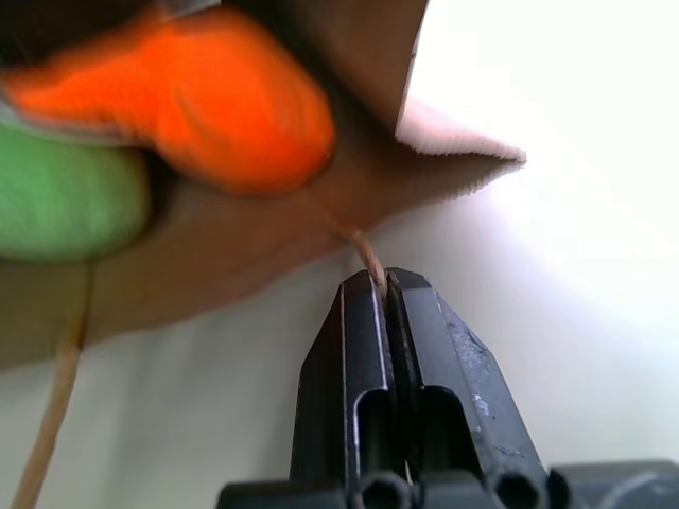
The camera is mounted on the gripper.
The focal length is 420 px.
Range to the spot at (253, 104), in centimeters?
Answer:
roughly 10.6 cm
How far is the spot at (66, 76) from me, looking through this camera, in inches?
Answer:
roughly 3.8 in
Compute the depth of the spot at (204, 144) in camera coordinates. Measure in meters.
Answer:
roughly 0.105 m
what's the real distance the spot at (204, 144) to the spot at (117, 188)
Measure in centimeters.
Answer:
roughly 3.7 cm
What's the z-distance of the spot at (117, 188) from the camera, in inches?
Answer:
roughly 4.8 in
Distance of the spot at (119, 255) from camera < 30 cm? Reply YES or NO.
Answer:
YES
